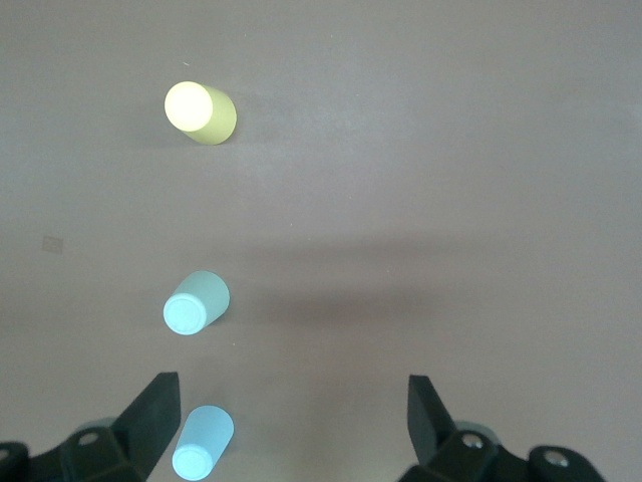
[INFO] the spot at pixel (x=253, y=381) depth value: 60 cm
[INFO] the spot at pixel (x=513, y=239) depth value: 56 cm
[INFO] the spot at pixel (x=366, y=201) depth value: 55 cm
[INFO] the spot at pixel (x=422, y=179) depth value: 54 cm
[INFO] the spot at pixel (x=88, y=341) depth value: 59 cm
